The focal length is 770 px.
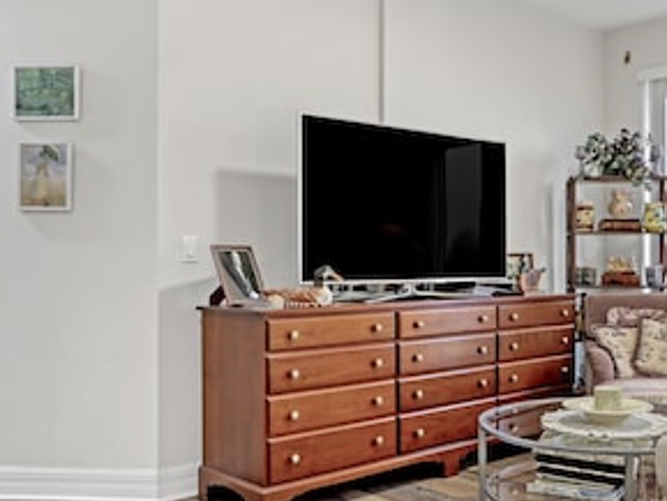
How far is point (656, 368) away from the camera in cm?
395

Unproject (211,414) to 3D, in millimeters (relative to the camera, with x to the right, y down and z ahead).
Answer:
(-529, 729, 3508)

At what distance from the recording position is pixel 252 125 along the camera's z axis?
3772 millimetres

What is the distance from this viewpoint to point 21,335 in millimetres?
3676

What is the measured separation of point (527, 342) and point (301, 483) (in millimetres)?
1541

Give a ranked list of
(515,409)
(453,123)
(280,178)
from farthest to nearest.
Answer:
(453,123) > (280,178) > (515,409)

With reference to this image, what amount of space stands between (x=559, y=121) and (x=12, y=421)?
3759 millimetres

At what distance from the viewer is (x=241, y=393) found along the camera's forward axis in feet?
10.8

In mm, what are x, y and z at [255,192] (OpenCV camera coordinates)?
(-364, -278, 3769)

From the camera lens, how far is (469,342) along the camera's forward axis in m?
3.81

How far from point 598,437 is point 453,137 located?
2.10 metres

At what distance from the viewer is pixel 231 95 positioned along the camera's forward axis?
146 inches

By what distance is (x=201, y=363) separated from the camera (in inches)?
141

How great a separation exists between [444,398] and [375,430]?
0.44 metres

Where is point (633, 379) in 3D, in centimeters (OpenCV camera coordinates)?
(155, 67, 381)

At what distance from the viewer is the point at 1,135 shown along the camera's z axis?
3702 mm

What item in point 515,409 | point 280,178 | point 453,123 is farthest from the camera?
point 453,123

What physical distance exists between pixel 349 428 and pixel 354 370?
0.25m

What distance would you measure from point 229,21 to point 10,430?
6.97ft

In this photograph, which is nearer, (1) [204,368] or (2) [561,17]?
(1) [204,368]

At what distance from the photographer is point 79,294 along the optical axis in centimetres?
361

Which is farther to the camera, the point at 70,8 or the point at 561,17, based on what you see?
the point at 561,17
